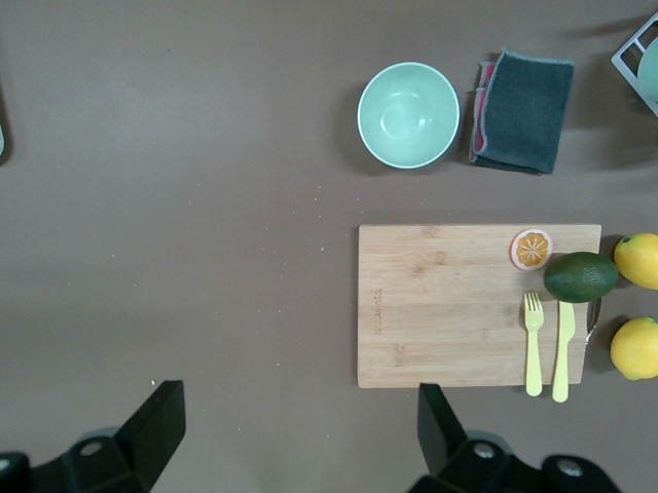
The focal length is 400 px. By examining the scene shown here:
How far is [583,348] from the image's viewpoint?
565 mm

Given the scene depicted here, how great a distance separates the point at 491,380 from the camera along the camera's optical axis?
22.58 inches

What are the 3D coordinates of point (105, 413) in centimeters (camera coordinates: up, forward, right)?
(-24.9, 59.3, -34.0)

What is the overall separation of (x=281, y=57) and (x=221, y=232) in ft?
0.788

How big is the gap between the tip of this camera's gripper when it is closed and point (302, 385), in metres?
0.448

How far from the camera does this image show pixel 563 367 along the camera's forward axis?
1.858 feet

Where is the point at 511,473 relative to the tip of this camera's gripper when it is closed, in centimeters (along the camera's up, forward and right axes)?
(0.3, -6.5, 5.6)

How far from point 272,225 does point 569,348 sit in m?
0.454

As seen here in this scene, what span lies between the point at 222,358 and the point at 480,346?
371 millimetres

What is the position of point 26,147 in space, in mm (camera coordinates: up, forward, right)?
(133, 518, -401)

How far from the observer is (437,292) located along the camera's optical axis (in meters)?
0.545

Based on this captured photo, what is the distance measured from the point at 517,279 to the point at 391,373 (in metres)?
0.219

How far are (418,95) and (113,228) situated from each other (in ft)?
1.440

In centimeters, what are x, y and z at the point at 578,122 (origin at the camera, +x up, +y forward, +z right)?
(16.5, 51.7, 32.4)

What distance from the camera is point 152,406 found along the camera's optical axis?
0.128 meters

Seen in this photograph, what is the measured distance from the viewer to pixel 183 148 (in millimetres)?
520

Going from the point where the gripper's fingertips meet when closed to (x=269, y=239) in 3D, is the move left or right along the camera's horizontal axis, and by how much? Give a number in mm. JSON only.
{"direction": "left", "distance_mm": 73}

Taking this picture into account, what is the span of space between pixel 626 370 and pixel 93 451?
0.657 meters

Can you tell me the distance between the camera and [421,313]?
0.552m

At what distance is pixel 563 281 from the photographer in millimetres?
495

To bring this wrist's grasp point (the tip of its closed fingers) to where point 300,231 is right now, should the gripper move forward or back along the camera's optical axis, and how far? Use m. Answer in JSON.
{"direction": "forward", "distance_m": 0.378}

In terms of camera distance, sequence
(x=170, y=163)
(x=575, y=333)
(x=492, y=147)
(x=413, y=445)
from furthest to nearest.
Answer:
(x=413, y=445)
(x=575, y=333)
(x=170, y=163)
(x=492, y=147)

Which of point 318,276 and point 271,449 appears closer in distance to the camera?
point 318,276

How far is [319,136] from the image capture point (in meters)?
0.518

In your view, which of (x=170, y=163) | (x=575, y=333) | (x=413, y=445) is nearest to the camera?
(x=170, y=163)

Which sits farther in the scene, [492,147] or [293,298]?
[293,298]

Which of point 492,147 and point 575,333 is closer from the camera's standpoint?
point 492,147
